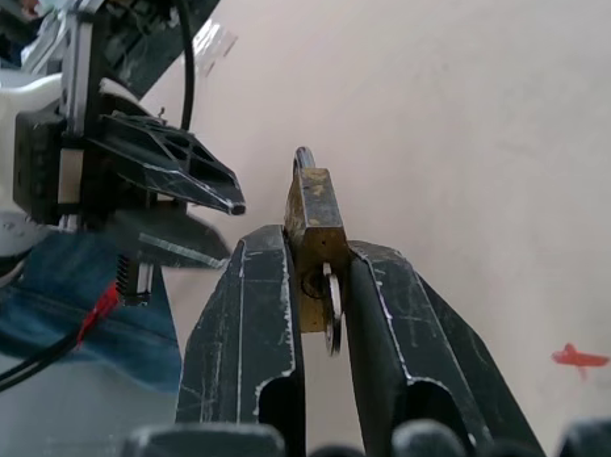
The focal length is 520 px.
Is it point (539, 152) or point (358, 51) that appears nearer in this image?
point (539, 152)

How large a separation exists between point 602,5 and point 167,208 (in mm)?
205

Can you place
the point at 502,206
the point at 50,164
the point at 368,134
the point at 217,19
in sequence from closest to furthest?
the point at 50,164, the point at 502,206, the point at 368,134, the point at 217,19

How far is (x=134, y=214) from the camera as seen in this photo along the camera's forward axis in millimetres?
179

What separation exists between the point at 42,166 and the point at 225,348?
0.14 metres

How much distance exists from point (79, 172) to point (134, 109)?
39 mm

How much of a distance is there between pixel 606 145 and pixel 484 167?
47 millimetres

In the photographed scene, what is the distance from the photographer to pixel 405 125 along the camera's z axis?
27.9cm

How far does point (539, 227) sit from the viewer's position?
20.1 centimetres

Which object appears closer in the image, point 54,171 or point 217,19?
point 54,171

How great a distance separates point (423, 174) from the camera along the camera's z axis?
0.830ft

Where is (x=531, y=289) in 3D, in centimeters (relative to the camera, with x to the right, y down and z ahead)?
(8.2, 2.2, 19.2)

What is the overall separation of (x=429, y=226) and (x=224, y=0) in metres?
0.48

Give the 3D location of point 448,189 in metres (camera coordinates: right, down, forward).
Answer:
(0.064, -0.017, 0.238)

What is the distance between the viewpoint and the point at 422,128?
26.9cm

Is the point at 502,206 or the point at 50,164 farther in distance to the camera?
the point at 502,206

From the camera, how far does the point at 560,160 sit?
20.9 centimetres

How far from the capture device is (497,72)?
0.831 feet

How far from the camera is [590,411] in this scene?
0.16 metres

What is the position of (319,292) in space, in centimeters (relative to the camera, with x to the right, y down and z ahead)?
(0.3, 1.2, 9.8)

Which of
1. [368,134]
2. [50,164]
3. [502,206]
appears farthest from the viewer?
[368,134]

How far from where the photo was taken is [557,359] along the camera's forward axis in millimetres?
175

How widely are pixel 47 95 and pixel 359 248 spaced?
0.15 m
